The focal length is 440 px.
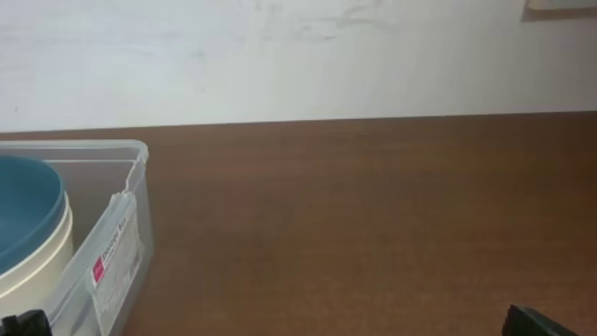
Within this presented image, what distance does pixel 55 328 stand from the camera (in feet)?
0.649

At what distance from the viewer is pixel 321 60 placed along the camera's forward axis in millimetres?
594

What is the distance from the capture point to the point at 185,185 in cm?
47.6

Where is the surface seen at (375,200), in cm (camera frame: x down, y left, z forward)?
(3.2, -7.6, 45.3)

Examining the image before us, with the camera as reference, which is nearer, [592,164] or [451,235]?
[451,235]

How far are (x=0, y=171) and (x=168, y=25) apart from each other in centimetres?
30.2

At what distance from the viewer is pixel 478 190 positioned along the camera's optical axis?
0.470 meters

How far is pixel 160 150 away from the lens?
0.550 meters

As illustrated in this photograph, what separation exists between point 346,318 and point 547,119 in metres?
0.472

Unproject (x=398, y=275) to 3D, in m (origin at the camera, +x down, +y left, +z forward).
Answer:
(0.085, -0.078, 0.356)

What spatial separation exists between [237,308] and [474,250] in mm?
206

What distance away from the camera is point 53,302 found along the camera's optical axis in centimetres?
20.0

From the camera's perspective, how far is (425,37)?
58.9cm

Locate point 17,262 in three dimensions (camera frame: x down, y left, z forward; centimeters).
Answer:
(5.5, 16.2, 24.2)

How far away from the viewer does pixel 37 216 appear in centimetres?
32.4

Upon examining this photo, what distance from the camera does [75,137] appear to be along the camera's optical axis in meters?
0.593

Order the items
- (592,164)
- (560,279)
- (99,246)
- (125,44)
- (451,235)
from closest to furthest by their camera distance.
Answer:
(99,246), (560,279), (451,235), (592,164), (125,44)

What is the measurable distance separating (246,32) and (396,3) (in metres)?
0.192

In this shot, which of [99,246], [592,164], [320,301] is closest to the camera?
[99,246]

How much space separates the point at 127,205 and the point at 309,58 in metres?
0.369

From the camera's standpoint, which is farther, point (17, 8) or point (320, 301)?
point (17, 8)

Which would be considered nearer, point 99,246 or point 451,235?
point 99,246

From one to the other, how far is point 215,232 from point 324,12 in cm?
32.2
